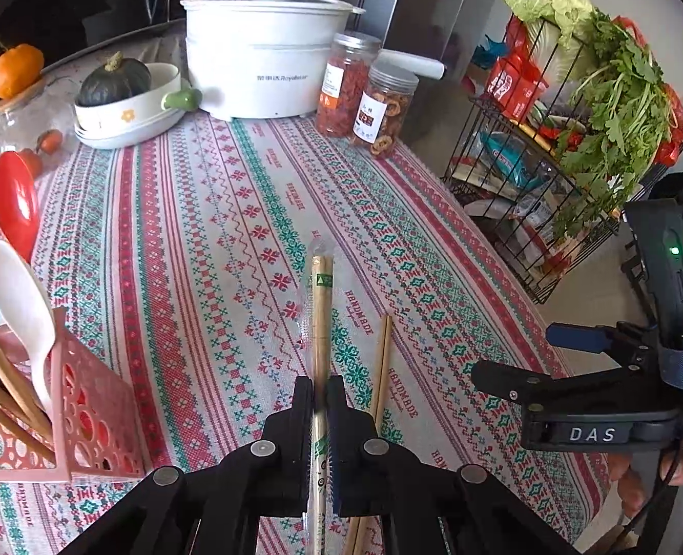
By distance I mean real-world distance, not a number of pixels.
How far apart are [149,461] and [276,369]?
0.368ft

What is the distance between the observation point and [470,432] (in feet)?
0.68

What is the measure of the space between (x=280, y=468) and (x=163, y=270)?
0.22 metres

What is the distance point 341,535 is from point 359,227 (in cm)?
26.6

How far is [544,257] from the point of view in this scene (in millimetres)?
446

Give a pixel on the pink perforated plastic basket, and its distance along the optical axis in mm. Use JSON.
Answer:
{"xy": [89, 420], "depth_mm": 102}

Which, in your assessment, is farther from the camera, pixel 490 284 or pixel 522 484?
pixel 490 284

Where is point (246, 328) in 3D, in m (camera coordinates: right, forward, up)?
(-0.070, 0.223, -0.037)

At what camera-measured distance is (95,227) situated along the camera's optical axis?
0.790 ft

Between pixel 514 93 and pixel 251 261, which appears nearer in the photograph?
pixel 251 261

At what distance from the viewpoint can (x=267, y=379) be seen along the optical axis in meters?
0.20

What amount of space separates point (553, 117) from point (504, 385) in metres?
0.40

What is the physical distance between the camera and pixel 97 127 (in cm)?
26.6

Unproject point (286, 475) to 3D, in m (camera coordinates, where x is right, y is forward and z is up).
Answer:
(-0.013, 0.066, -0.049)

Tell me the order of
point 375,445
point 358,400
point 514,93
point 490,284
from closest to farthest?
point 375,445 < point 358,400 < point 490,284 < point 514,93

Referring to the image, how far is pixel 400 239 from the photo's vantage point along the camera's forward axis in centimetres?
31.3

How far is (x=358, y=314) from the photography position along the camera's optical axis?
0.821 feet

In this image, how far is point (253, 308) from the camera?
0.23 meters
